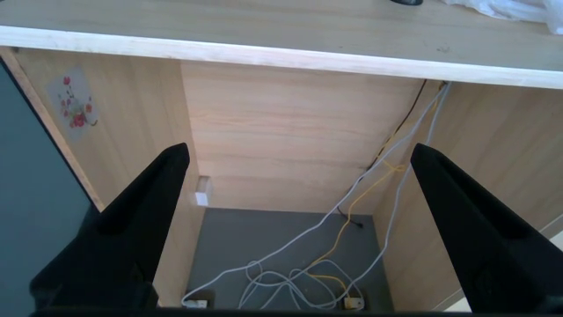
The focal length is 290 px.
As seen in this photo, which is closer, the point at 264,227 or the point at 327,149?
the point at 327,149

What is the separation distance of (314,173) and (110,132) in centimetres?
76.3

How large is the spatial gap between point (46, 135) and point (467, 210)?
1.497 feet

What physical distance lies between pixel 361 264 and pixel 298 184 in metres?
0.399

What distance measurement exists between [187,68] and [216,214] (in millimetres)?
650

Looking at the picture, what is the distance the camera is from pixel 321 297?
1.069 m

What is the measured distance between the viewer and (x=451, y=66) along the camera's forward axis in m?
0.255

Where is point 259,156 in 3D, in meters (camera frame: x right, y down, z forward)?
(-0.084, -0.030, 1.049)

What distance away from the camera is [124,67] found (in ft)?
1.652

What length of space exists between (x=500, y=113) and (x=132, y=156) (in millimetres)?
779

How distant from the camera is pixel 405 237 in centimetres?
100.9

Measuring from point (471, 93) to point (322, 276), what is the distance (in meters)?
0.783

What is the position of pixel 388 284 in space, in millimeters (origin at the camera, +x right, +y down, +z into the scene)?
(399, 454, 1111)

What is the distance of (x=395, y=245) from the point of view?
1.077 metres

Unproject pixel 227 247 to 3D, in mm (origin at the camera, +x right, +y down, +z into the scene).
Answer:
(-219, 328, 1160)

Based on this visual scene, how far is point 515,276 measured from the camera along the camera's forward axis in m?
0.075

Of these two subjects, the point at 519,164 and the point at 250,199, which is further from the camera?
the point at 250,199

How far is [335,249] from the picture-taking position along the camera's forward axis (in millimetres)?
1183

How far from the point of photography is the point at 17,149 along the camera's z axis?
36.9cm

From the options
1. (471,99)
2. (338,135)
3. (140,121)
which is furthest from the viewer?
(338,135)

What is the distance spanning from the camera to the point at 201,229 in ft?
3.947

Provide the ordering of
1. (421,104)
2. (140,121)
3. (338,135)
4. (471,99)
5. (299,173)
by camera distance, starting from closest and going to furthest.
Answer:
(140,121), (471,99), (421,104), (338,135), (299,173)

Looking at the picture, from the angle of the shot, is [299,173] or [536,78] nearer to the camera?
[536,78]
